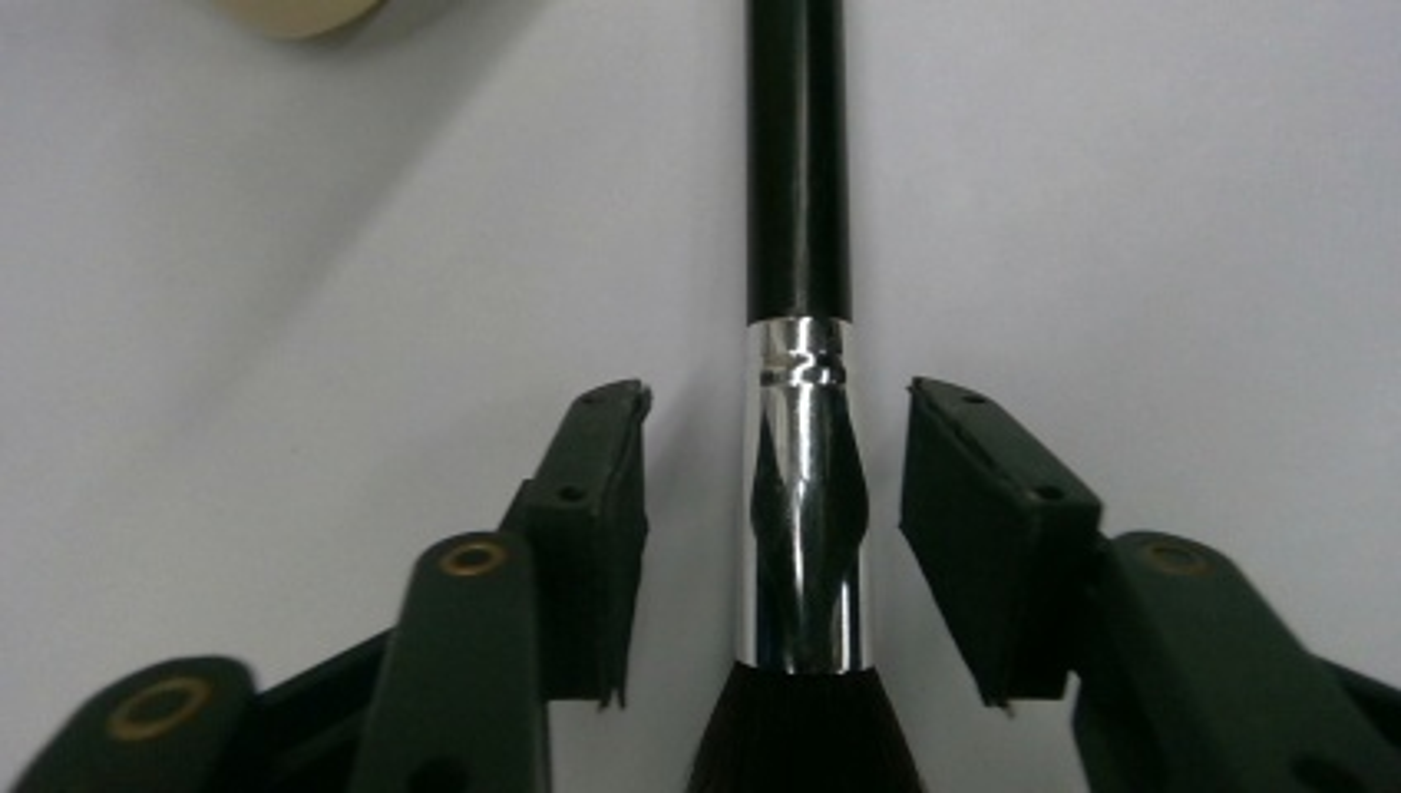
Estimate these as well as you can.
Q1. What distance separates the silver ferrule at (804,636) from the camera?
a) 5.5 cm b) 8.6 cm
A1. b

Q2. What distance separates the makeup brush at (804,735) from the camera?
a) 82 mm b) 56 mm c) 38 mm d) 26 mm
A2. a

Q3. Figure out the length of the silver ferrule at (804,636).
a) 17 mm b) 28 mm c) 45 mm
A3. c

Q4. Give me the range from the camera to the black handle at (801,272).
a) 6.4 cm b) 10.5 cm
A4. b

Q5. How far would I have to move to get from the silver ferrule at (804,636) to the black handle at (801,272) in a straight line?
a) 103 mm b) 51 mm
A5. b

